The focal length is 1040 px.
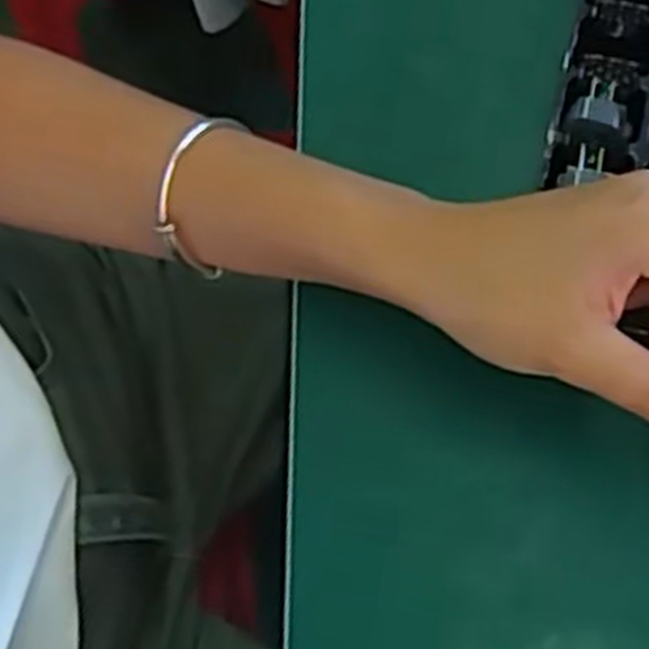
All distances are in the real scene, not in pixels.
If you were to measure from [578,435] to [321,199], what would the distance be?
0.135m

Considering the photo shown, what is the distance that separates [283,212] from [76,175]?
8.9 centimetres

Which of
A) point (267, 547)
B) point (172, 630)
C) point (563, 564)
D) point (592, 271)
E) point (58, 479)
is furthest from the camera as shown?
point (267, 547)

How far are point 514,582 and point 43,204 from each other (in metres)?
0.230

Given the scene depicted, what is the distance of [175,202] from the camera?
0.393 m

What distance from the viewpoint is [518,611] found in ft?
1.259

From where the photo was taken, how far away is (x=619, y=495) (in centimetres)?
39.2

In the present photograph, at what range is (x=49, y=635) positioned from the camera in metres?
0.431

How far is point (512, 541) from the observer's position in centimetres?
39.2

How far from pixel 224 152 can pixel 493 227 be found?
115 mm

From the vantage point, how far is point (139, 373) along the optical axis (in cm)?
55.9

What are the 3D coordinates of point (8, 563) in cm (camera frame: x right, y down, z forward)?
(-11.3, 8.5, 41.5)

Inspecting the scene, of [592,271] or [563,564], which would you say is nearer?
[592,271]

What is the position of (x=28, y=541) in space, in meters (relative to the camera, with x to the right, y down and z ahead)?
(-0.109, 0.079, 0.423)

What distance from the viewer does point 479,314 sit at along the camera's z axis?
0.345m

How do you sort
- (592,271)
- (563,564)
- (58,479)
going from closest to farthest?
(592,271)
(563,564)
(58,479)

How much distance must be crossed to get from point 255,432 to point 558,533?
25.6 cm

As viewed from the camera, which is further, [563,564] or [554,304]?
[563,564]

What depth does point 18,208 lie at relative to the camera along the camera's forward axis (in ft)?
1.404

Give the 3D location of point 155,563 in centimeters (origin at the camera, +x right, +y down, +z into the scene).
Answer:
(-8.0, 11.3, 54.0)

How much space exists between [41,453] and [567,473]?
0.206 m

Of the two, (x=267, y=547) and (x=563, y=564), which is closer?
(x=563, y=564)

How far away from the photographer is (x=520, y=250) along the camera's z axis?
334 mm
